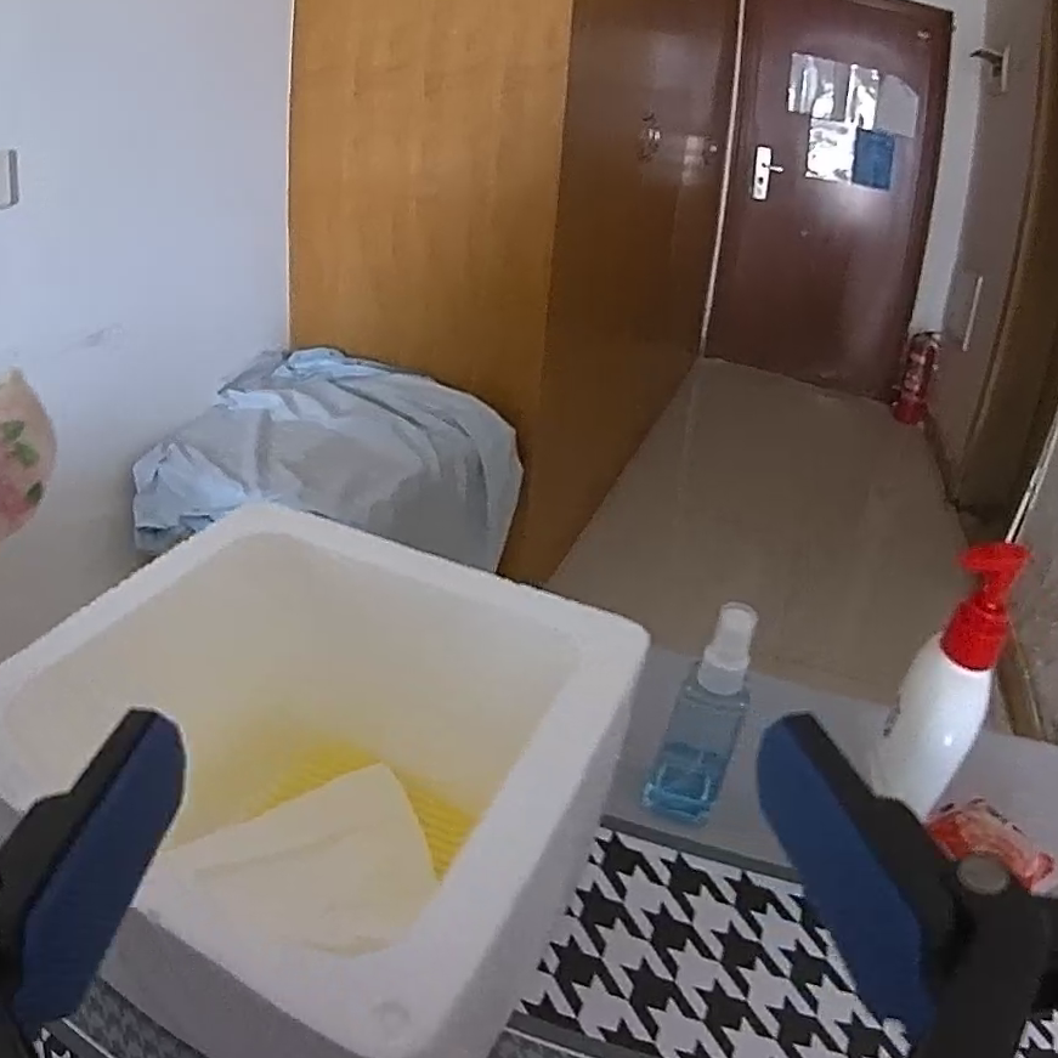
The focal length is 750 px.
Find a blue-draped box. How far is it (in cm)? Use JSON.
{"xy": [335, 437], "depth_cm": 127.0}
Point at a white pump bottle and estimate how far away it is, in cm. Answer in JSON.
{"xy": [948, 691], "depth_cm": 25.1}
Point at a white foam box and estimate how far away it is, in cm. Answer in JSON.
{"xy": [345, 655], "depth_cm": 29.7}
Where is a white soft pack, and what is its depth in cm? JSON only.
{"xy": [322, 849], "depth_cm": 27.6}
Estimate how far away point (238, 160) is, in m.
1.250
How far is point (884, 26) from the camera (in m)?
2.491
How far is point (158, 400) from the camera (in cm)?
126.0
